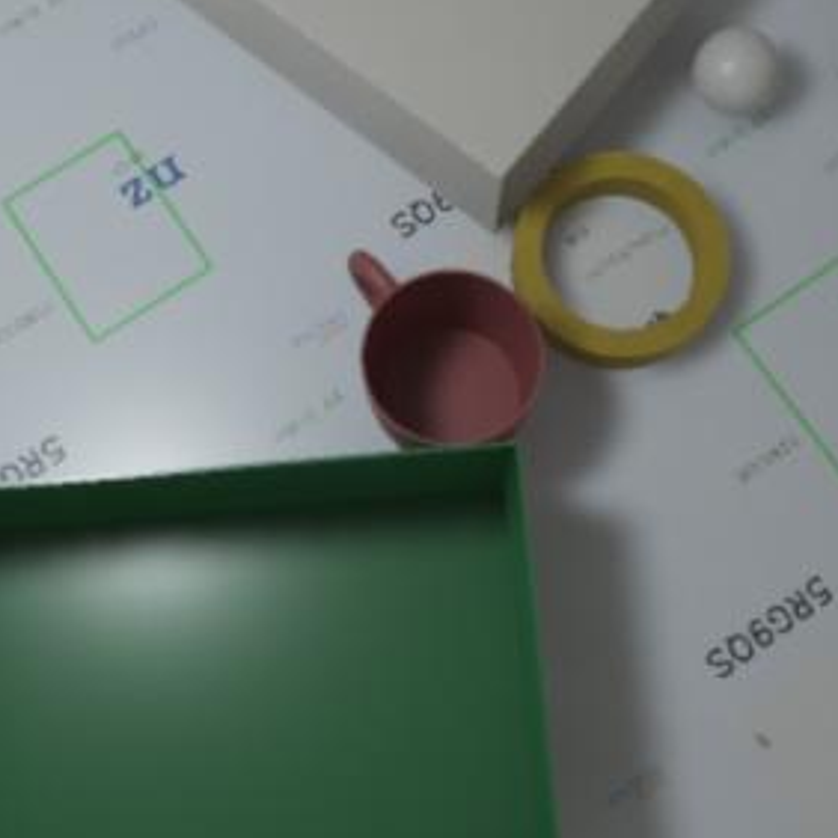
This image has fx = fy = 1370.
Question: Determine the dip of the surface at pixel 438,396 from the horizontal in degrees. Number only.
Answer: 0

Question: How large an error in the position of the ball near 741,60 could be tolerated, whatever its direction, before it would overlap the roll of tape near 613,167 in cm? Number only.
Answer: 3.9

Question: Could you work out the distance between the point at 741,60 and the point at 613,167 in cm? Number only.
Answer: 7.8

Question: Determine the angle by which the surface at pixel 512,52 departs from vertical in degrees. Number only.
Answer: 90

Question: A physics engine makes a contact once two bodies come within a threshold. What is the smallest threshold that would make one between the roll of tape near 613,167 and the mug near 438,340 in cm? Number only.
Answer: 1.5

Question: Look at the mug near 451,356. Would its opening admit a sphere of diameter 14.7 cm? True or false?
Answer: False.

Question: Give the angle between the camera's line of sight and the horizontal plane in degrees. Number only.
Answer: 77

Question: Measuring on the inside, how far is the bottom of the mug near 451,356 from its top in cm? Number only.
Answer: 7.2

